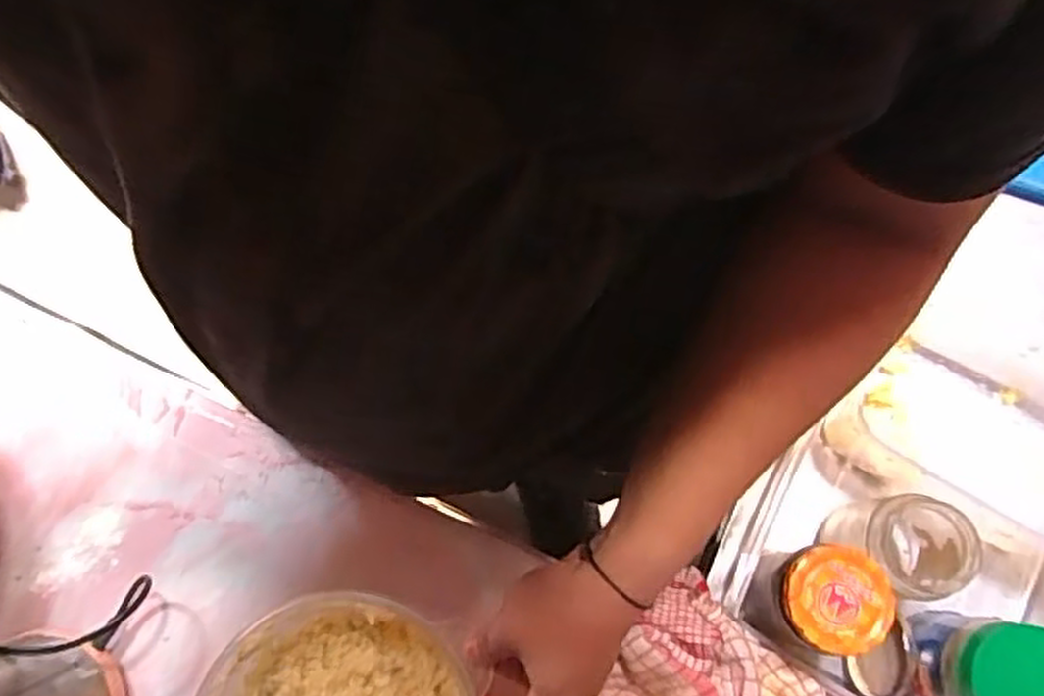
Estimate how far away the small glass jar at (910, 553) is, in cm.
55.2
